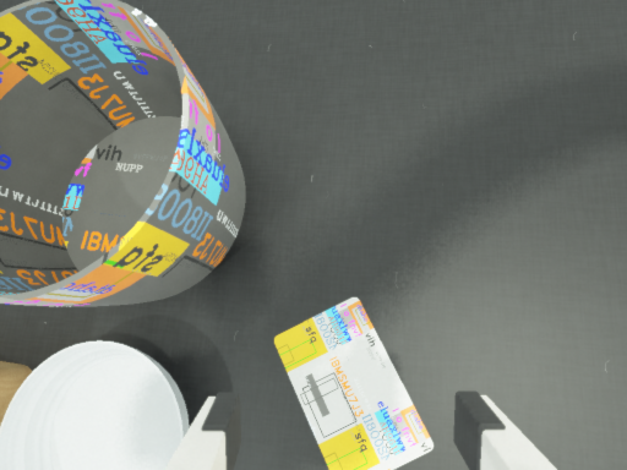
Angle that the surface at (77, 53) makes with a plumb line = 2°
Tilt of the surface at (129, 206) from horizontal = 0°
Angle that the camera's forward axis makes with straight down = 16°
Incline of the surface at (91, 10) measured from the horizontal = 90°
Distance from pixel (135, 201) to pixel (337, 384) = 17 cm
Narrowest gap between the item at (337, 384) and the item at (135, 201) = 6 cm
